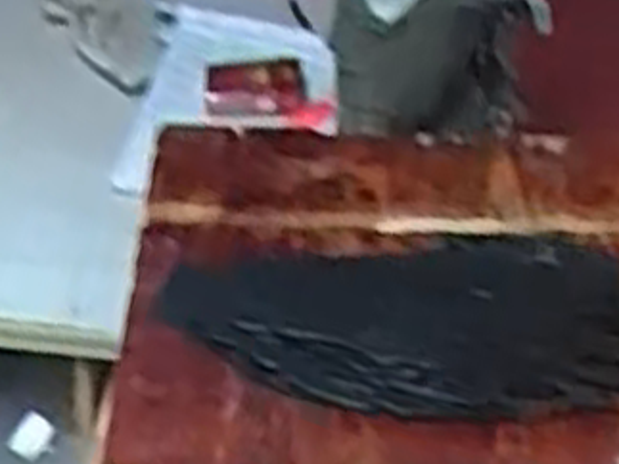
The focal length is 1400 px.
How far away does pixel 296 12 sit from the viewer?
141.7 cm

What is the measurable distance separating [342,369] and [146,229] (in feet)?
0.67

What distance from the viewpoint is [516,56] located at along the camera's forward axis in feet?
4.17

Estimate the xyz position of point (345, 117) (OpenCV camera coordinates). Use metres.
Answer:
(0.029, -0.092, 1.145)

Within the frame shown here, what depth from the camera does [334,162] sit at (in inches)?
38.76

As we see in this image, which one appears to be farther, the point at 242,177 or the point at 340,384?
the point at 242,177

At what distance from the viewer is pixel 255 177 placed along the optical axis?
3.305 feet

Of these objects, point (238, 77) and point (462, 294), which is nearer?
point (462, 294)

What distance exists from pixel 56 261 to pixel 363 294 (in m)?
0.43

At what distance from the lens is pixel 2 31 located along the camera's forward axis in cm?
145.5

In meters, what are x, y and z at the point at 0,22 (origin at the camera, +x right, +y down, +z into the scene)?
(-0.321, -0.218, 1.457)

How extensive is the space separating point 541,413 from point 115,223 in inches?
19.71

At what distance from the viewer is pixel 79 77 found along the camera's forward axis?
135.9 cm

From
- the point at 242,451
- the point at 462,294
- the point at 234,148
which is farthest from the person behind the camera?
the point at 234,148

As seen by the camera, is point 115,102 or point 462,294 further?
point 115,102

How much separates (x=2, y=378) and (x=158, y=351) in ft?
2.39

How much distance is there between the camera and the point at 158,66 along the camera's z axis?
1.32 m

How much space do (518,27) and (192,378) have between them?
22.03 inches

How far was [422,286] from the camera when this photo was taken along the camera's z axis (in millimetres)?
871

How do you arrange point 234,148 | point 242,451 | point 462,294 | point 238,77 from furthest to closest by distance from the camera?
point 238,77 > point 234,148 > point 462,294 > point 242,451

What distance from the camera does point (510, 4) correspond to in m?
1.22

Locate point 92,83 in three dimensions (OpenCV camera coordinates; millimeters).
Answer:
(-209, -143, 1348)

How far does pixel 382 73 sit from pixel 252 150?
18.6 cm
